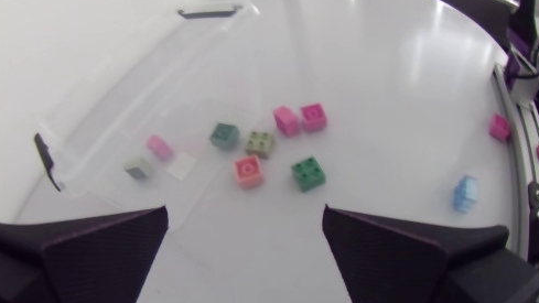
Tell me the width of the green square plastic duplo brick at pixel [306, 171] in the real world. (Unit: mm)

33 mm

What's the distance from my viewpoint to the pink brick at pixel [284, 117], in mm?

335 mm

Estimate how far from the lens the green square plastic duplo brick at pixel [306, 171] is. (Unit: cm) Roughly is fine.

29 cm

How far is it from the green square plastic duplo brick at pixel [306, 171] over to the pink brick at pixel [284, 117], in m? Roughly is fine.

0.09 m

